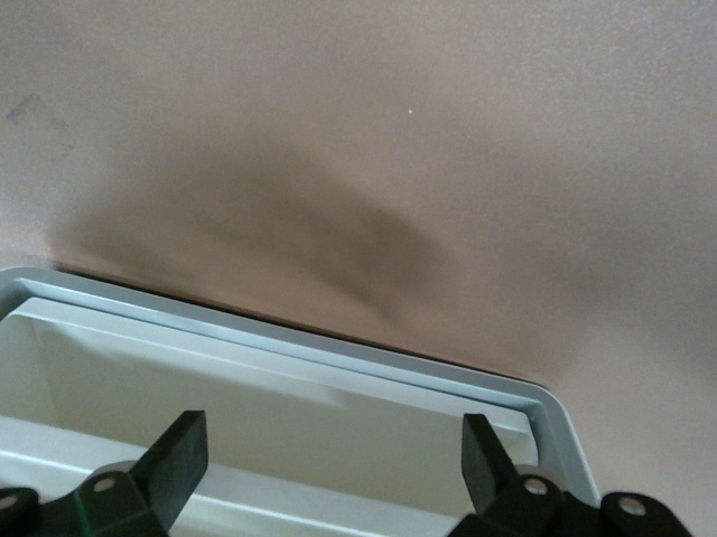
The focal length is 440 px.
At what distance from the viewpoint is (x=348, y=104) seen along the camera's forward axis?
0.159 metres

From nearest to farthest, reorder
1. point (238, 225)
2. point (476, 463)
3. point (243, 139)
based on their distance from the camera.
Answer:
point (476, 463)
point (243, 139)
point (238, 225)

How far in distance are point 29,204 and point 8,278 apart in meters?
0.036

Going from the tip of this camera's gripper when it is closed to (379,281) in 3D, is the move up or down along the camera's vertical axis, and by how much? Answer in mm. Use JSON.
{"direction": "up", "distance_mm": 59}

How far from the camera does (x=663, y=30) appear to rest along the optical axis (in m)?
0.134

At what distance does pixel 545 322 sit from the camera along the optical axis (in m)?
0.201

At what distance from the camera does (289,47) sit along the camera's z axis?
15.0 cm

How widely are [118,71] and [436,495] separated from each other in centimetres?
25.7

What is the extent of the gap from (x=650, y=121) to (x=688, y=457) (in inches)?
7.70

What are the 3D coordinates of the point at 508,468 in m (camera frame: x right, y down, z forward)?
(0.039, 0.053, 0.116)

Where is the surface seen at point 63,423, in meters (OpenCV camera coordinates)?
(-0.167, 0.084, 0.241)

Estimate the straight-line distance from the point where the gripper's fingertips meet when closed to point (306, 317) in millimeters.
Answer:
68

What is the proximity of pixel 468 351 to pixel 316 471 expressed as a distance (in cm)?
11.1

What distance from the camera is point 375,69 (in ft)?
0.495

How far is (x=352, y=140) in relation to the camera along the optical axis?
166 millimetres

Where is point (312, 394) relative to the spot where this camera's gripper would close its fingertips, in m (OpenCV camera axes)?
(-0.014, -0.004, 0.044)

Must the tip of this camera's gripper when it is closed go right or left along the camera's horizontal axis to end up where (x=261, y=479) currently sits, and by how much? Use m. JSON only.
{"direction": "left", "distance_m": 0.026}

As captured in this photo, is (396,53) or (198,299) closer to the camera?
(396,53)

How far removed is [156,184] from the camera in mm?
186

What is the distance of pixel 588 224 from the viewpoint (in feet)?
0.566

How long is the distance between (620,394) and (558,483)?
14.0 centimetres

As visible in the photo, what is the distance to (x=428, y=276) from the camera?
19.5cm

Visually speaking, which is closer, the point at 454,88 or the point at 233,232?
the point at 454,88

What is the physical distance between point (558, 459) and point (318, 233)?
14.4cm

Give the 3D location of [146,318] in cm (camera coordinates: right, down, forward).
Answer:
(-10.2, 2.1, 20.5)

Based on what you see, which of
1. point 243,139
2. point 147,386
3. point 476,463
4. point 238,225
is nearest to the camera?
point 476,463

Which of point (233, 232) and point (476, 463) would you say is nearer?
point (476, 463)
